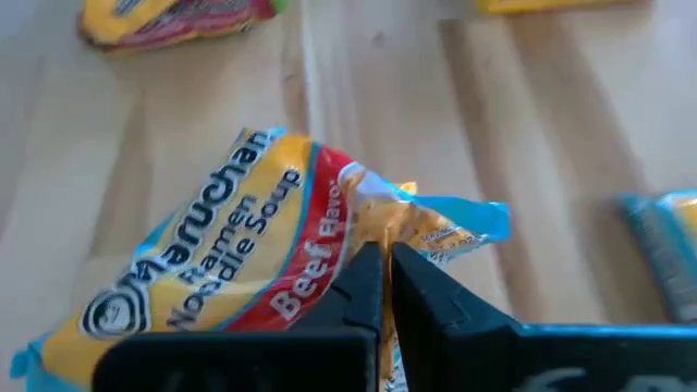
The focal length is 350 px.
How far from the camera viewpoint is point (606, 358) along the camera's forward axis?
0.035m

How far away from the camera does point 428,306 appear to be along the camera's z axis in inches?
2.63

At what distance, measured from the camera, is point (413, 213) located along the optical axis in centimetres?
10.9

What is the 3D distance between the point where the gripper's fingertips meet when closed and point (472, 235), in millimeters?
27

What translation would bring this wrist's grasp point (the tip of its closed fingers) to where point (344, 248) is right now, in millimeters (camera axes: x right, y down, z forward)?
(-14, -2, 3)

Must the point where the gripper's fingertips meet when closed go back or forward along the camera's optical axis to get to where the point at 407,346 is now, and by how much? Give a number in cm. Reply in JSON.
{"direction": "back", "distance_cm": 2.8}

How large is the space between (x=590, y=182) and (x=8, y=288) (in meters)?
0.312

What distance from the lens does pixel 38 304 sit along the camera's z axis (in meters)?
0.180

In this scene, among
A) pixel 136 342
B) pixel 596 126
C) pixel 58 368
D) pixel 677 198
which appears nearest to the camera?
pixel 136 342

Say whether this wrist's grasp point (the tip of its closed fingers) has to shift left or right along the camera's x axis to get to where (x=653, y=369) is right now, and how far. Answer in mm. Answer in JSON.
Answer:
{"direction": "right", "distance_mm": 20}

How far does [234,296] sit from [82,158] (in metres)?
0.168

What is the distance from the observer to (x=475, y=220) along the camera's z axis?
0.116 meters

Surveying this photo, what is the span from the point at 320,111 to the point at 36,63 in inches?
7.87

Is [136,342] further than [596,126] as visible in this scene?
No

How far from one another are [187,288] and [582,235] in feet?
0.594

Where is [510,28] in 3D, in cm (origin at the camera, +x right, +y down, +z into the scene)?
(10.0, -10.9, 22.6)

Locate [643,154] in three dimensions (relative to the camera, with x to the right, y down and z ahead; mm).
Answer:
(157, -24, 191)

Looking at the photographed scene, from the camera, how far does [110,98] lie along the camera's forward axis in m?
0.223

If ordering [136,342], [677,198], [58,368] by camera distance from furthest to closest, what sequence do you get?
[677,198]
[58,368]
[136,342]

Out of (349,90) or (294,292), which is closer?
(294,292)

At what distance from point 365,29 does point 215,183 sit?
16.0 centimetres

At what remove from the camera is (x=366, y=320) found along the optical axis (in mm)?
61

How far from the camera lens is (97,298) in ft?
0.369

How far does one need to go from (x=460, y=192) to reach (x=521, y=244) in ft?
0.131

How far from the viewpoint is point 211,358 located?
35mm

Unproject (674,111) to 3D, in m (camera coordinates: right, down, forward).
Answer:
(0.182, -0.049, 0.200)

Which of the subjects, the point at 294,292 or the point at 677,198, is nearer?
the point at 294,292
